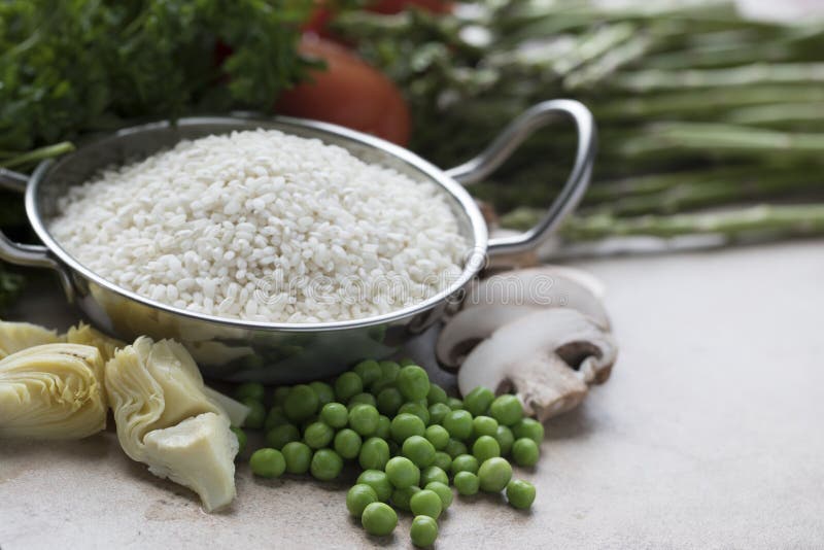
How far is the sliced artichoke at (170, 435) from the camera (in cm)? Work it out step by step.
Endpoints: (121, 348), (225, 508)
Physical size: about 5.2 cm
Apparent size = sqrt((225 - 121)^2 + (508 - 348)^2) = 191 px
Focal length: about 1690 px
Depth = focal length * physical size / apparent size = 1690 * 5.2 / 191 = 46.0 cm
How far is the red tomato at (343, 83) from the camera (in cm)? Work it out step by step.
Endpoints: (278, 101), (409, 136)
Physical size: about 5.1 cm
Apparent size = sqrt((409 - 278)^2 + (136 - 101)^2) = 136 px
Depth = focal length * physical size / apparent size = 1690 * 5.1 / 136 = 63.4 cm
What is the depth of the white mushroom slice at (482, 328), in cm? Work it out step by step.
Endpoints: (441, 366), (529, 305)
Physical size: about 3.4 cm
Apparent size = sqrt((529 - 441)^2 + (366 - 305)^2) = 107 px
Depth = focal length * physical size / apparent size = 1690 * 3.4 / 107 = 53.7 cm
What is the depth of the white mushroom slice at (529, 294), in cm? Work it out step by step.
Endpoints: (466, 302), (611, 323)
Physical size: about 4.7 cm
Apparent size = sqrt((611 - 466)^2 + (323 - 302)^2) = 147 px
Depth = focal length * physical size / apparent size = 1690 * 4.7 / 147 = 54.0 cm
